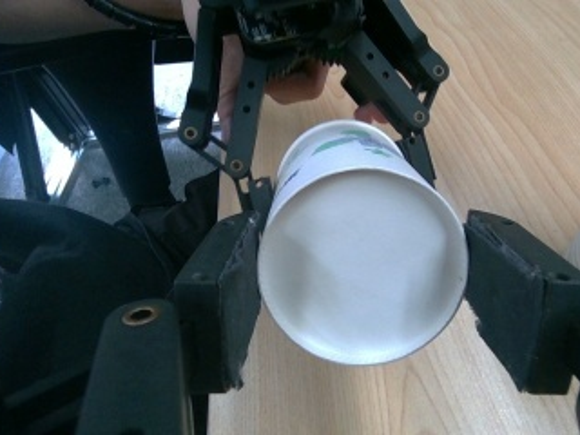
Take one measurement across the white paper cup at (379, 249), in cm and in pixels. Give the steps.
Real size ≈ 4.8 cm
Endpoints: (268, 221), (466, 272)
Apparent size = √((466 − 268)² + (272 − 221)²) = 204 px
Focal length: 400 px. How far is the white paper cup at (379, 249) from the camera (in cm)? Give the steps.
Distance from the camera = focal length × real size ÷ apparent size = 400 × 4.8 ÷ 204 = 9.4 cm
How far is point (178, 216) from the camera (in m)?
0.38
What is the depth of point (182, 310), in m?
0.07
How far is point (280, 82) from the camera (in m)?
0.20
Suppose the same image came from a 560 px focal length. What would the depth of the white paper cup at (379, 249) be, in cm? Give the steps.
Distance from the camera = focal length × real size ÷ apparent size = 560 × 4.8 ÷ 204 = 13.2 cm
